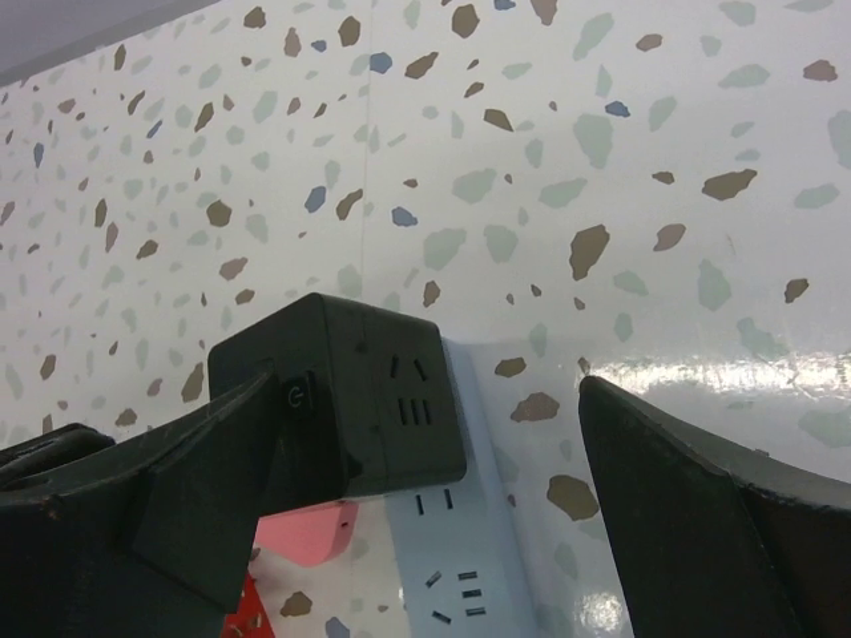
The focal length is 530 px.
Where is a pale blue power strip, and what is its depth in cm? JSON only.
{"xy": [472, 565], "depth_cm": 19.6}
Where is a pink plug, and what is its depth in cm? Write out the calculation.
Position in the image: (299, 538)
Opposite edges: (261, 547), (353, 527)
Size in the image = sqrt((353 - 261)^2 + (547 - 527)^2) = 94 px
Actual size ≈ 4.6 cm
Depth = focal length * actual size / size in the image = 530 * 4.6 / 94 = 25.9 cm
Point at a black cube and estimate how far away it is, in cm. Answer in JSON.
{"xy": [359, 392], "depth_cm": 15.1}
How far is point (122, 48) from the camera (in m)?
0.379
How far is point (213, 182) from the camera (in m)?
0.320
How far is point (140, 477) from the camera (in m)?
0.080
